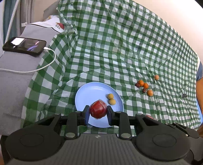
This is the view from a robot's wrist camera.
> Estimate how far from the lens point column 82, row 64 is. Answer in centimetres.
Approx. 48.6 cm.
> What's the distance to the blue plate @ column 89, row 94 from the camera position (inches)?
Approx. 15.1 in.
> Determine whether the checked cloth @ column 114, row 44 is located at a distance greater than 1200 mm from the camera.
Nope.
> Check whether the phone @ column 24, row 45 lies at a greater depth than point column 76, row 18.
Nope.
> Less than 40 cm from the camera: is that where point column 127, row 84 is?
Nope.
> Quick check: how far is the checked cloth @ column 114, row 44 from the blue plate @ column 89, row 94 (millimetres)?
Approx. 407 mm.
